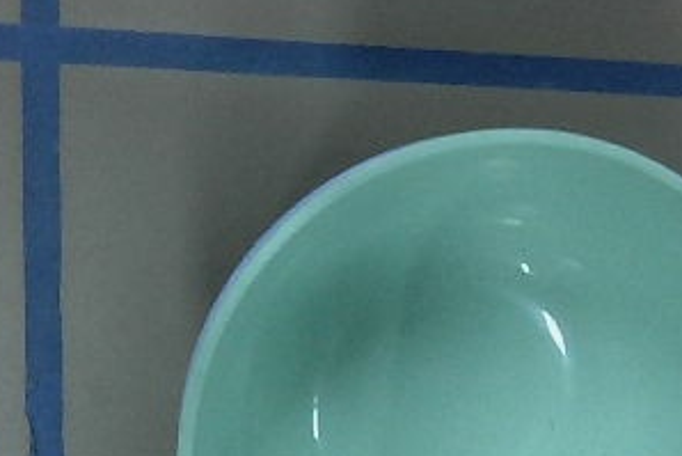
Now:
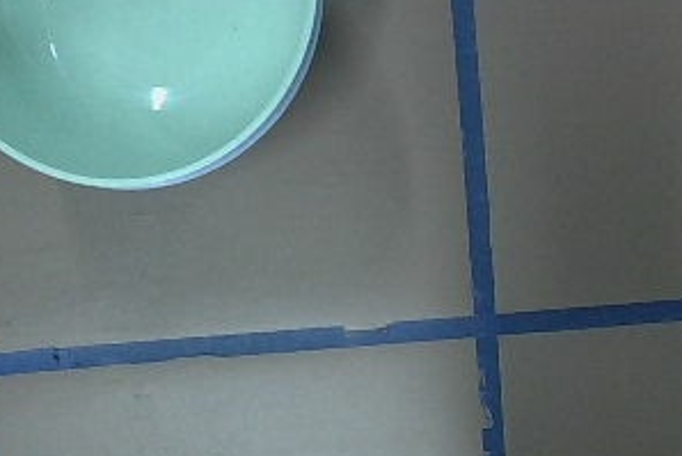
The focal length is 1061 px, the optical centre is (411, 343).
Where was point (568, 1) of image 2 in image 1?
out of view
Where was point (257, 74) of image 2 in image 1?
out of view
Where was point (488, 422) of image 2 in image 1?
out of view
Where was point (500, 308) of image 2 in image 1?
out of view
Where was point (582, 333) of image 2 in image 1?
out of view
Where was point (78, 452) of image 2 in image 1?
out of view
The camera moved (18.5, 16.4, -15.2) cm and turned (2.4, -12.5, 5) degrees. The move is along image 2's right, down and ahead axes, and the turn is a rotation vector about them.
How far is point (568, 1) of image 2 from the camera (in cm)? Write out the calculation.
In image 1: out of view, so can't triangulate
Estimated depth ~ 46.6 cm
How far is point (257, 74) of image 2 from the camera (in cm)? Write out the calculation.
In image 1: out of view, so can't triangulate
Estimated depth ~ 45.2 cm
